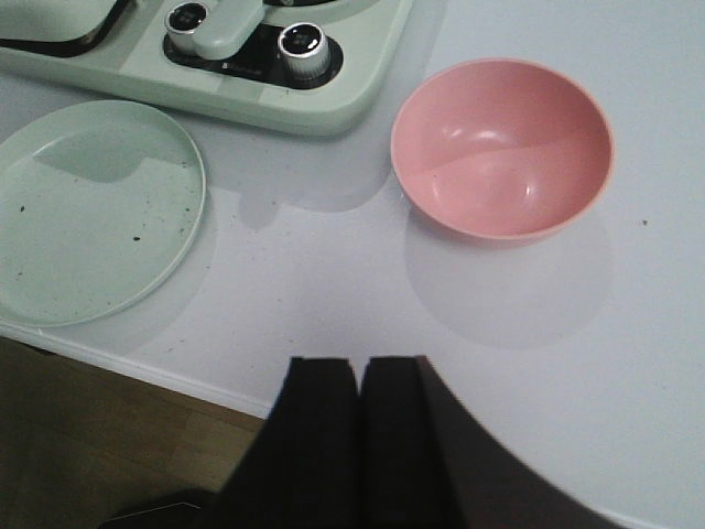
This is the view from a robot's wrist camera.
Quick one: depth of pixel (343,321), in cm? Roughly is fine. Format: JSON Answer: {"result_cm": 36}
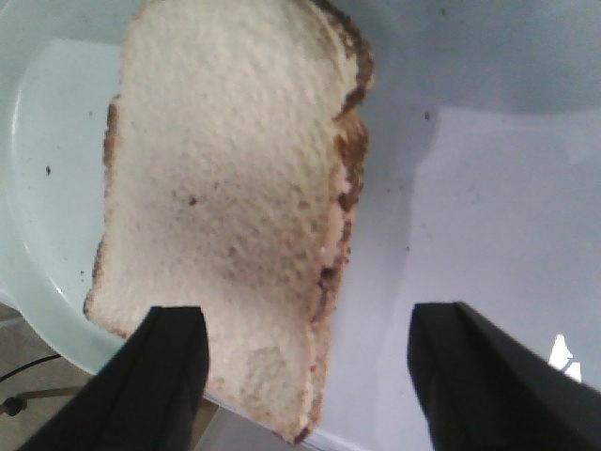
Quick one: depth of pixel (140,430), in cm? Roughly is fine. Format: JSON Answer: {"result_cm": 7}
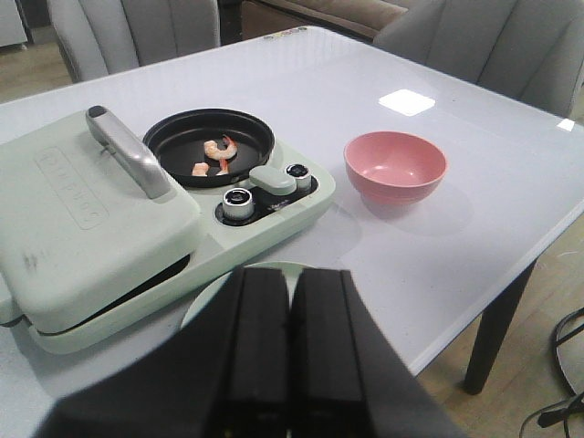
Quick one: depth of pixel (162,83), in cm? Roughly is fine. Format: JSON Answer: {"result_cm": 89}
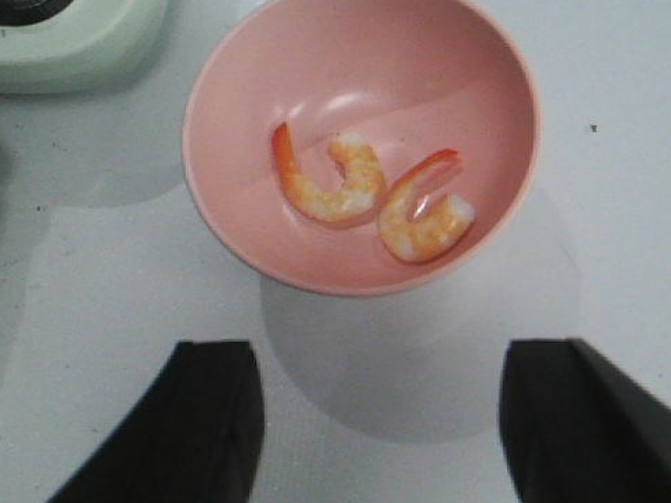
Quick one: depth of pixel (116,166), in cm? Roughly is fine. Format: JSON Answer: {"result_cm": 33}
